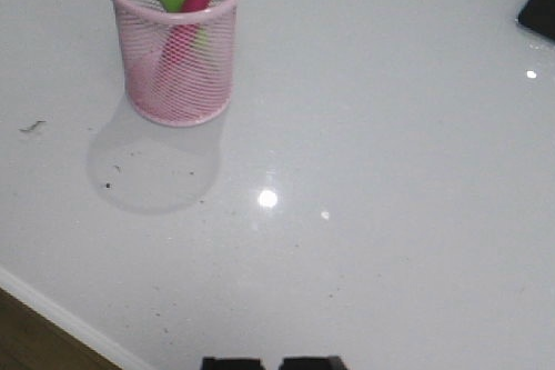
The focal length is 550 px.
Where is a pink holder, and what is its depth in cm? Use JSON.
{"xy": [175, 53], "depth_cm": 34.9}
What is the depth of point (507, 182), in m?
0.411
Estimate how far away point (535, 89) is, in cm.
46.1
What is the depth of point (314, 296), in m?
0.352
